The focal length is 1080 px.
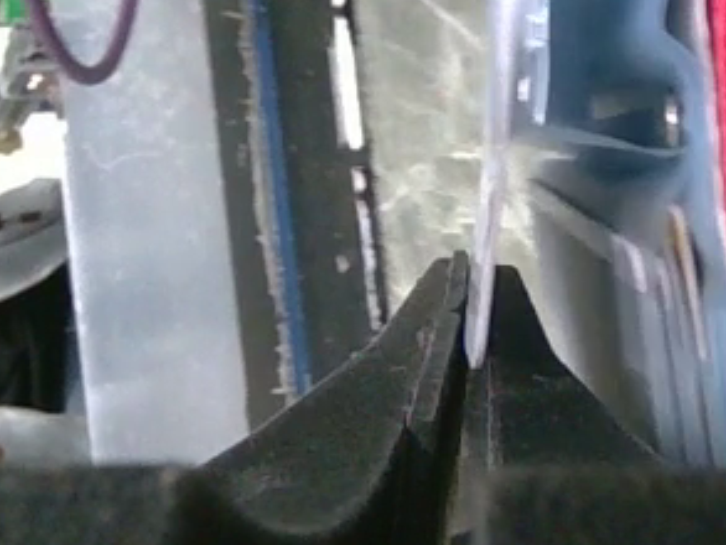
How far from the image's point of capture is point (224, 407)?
42.4 centimetres

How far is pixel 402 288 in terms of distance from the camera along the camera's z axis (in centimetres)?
26.6

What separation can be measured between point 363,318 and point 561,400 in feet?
0.649

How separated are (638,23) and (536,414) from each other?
54 mm

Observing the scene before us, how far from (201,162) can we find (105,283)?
0.854 feet

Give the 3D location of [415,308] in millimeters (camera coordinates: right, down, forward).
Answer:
(6, 4, 124)

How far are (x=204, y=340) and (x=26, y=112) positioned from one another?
0.615 metres

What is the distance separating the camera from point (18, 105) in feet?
3.100

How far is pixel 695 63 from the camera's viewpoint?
0.377 feet

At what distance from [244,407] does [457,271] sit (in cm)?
26.8

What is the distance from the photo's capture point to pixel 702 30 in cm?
11.3

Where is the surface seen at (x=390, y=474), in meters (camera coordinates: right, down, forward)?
(0.002, 0.014, 0.079)

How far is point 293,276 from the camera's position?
0.336 m

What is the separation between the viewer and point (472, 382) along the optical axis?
0.334 ft

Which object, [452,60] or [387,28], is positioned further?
[387,28]

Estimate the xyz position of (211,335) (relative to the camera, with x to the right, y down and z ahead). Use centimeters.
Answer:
(-5.6, 2.3, 42.9)

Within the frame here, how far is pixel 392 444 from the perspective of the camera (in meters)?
0.085

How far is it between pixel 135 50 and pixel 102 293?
0.205 meters

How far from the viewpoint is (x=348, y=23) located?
10.99 inches
